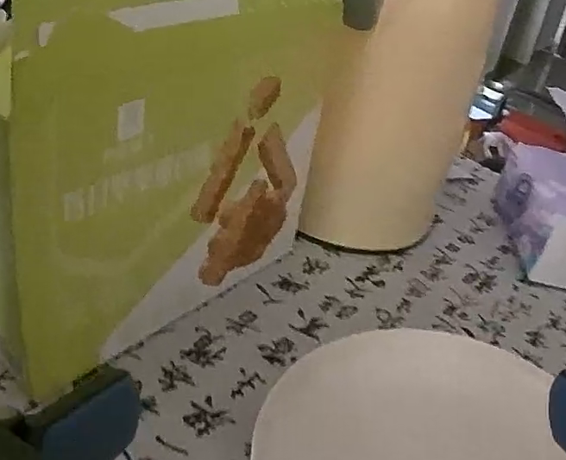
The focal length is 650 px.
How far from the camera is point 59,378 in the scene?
30.7 centimetres

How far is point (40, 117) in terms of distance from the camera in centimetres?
22.7

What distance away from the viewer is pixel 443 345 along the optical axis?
14.37 inches

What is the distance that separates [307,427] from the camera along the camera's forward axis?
0.324 meters

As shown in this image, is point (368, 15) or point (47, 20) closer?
point (47, 20)

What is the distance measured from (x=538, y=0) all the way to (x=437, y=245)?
3.680 meters

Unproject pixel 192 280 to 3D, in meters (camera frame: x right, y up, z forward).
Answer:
(-0.051, -0.029, 0.365)

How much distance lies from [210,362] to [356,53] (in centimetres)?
20.6

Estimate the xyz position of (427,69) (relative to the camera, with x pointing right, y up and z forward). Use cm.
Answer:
(9.2, 10.4, 40.1)

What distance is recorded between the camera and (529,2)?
349.2cm

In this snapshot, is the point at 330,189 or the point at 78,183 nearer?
the point at 78,183

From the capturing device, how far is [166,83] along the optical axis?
275 mm

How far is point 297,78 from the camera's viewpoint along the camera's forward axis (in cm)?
35.7

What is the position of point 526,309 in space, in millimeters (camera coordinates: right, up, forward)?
(178, -59, 449)

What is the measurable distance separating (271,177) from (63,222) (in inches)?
5.85

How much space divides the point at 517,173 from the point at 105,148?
387 millimetres

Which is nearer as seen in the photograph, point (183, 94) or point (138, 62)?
point (138, 62)

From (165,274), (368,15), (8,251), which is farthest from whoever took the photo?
(368,15)

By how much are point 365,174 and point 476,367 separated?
150 mm

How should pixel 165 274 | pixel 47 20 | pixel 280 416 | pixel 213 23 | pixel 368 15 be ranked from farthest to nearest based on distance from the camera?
1. pixel 368 15
2. pixel 165 274
3. pixel 280 416
4. pixel 213 23
5. pixel 47 20

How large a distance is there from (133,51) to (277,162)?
146mm

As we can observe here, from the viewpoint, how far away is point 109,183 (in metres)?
0.274

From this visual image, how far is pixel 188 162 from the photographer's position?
31.1 centimetres
